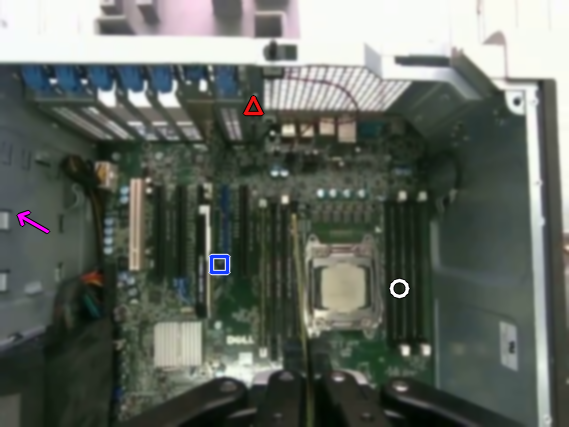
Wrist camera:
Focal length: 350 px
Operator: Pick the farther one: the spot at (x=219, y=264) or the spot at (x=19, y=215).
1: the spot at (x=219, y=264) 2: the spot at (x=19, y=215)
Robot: 1
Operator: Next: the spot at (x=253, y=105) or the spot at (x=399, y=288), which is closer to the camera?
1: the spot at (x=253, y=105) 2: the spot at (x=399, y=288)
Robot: 1
